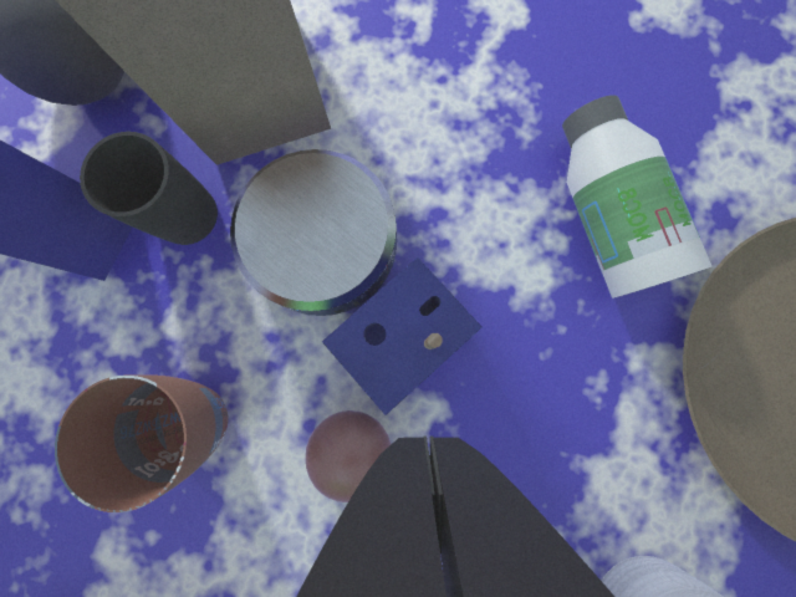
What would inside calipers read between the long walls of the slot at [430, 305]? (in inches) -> around 0.2 inches
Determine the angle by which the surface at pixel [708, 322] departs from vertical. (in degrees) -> around 66 degrees
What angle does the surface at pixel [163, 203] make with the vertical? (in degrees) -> around 1 degree
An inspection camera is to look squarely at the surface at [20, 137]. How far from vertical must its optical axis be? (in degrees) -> around 0 degrees
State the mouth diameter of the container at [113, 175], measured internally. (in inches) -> around 1.5 inches
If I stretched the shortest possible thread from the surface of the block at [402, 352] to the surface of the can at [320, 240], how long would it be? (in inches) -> around 0.2 inches
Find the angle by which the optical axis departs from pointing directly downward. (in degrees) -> around 8 degrees
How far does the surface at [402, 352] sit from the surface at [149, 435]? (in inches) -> around 5.7 inches
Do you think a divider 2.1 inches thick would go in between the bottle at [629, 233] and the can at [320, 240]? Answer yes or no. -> yes
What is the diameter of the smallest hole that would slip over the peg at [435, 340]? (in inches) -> around 0.2 inches
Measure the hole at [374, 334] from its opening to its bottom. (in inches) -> around 0.3 inches
